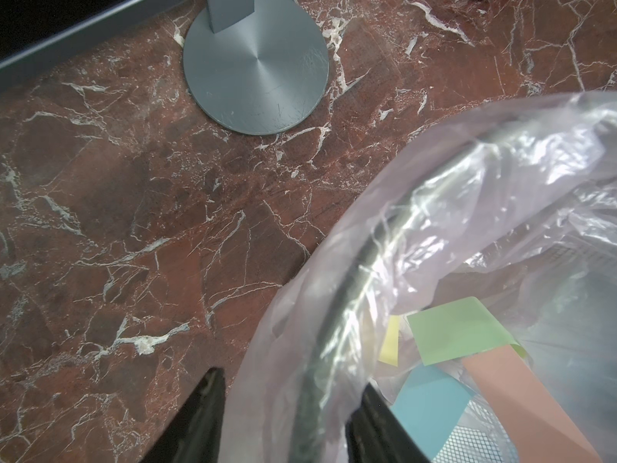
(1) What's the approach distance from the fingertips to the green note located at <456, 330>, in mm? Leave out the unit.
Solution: 86
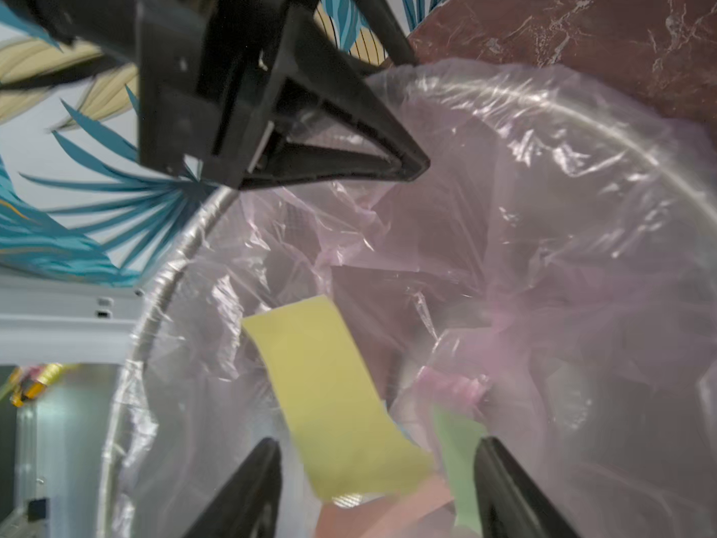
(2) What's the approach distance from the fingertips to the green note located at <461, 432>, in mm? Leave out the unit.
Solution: 84
